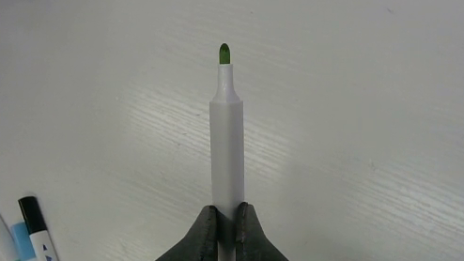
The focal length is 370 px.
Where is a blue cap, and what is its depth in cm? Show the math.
Location: (23, 242)
Endpoints: (17, 223), (28, 259)
Span in the image = sqrt((28 - 17)**2 + (259 - 223)**2) = 38 px
True span ~ 3.0 cm
Distance = focal length * true span / span in the image = 370 * 3.0 / 38 = 29.2 cm
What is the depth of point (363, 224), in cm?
24.3
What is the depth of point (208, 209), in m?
0.138
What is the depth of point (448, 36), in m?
0.243
